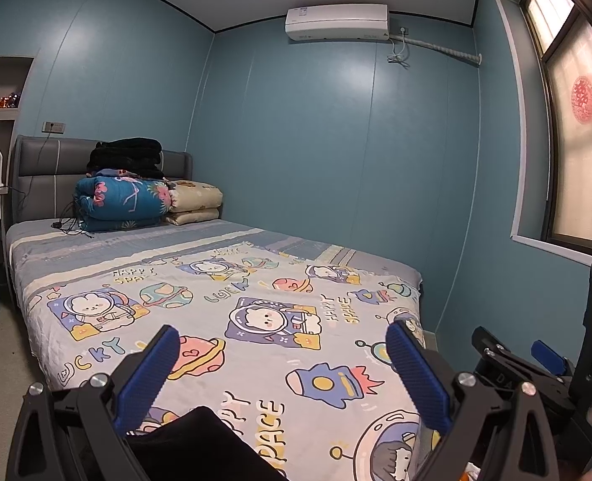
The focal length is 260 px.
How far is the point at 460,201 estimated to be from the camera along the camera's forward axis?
61.53 inches

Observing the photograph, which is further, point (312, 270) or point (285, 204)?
point (285, 204)

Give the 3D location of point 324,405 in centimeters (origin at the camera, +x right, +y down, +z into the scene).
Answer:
(5.8, 30.6, 40.9)

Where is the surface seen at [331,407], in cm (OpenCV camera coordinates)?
(7.1, 30.9, 40.4)

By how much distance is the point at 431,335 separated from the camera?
1.655 m

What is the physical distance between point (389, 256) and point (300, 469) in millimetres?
1721

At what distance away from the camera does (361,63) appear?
1712mm

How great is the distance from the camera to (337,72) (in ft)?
5.911

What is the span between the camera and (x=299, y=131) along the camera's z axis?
6.557 ft

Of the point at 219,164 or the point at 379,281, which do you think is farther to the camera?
the point at 219,164

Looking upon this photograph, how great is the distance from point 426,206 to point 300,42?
1.833 meters

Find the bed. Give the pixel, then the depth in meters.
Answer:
[240, 296], 0.834 meters

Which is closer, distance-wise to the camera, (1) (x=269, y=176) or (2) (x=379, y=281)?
(2) (x=379, y=281)

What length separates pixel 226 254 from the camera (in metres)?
1.273

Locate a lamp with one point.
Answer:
[0, 163]

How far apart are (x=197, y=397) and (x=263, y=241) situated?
1378 mm

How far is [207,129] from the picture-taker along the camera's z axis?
236.9 centimetres

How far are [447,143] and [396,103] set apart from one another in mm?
484

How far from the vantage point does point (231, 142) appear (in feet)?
7.445
